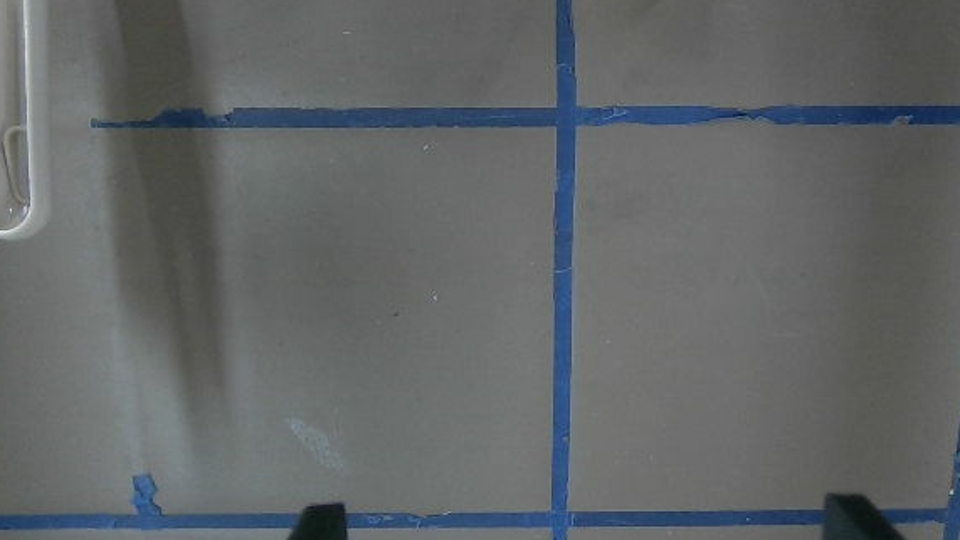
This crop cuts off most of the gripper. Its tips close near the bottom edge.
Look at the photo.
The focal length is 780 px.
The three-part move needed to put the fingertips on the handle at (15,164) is 23.4cm left, 6.9cm up and 18.9cm forward.
